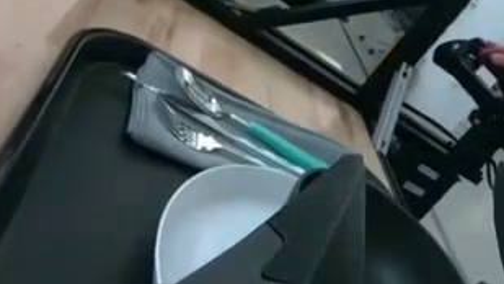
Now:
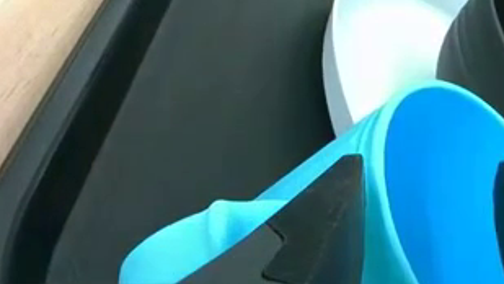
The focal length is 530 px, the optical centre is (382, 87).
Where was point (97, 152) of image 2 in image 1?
out of view
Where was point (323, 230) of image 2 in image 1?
on the gripper
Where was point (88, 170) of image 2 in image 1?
out of view
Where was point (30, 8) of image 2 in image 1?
out of view
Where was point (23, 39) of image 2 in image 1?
out of view
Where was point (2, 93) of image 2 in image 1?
out of view
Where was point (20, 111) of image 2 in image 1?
out of view
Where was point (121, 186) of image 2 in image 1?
out of view
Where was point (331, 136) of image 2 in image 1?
out of view
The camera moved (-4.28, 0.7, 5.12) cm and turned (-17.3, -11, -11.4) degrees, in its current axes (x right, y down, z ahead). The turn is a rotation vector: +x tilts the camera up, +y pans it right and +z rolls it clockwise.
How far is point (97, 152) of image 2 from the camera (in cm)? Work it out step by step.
Match in image 1: out of view, so can't triangulate
Estimated depth ≈ 15.5 cm
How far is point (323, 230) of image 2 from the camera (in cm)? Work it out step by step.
Match in image 1: it moves with the camera, so can't triangulate
Estimated depth ≈ 7.2 cm
